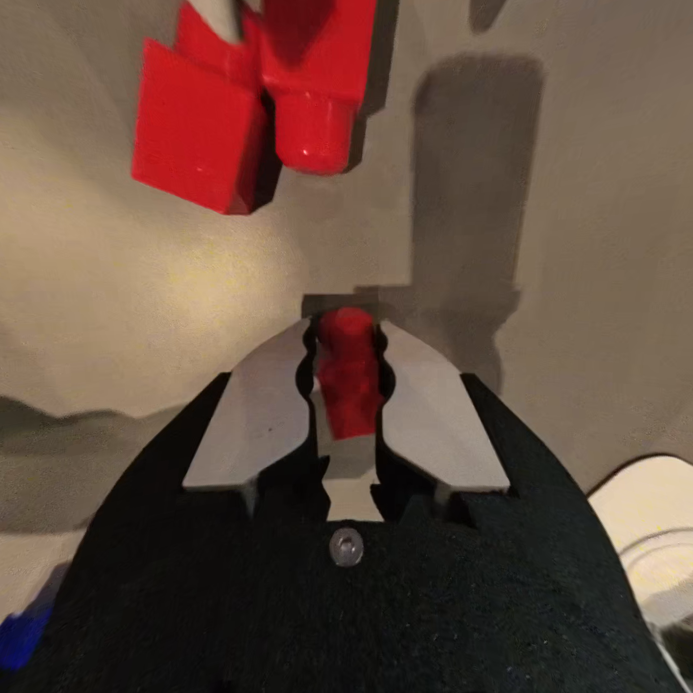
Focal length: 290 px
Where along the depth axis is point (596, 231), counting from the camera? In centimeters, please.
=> 14.2 centimeters.
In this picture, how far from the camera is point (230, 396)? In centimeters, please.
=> 8.4 centimeters.
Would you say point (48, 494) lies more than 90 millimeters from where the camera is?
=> Yep.
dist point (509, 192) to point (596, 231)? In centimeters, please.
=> 5.0 centimeters.
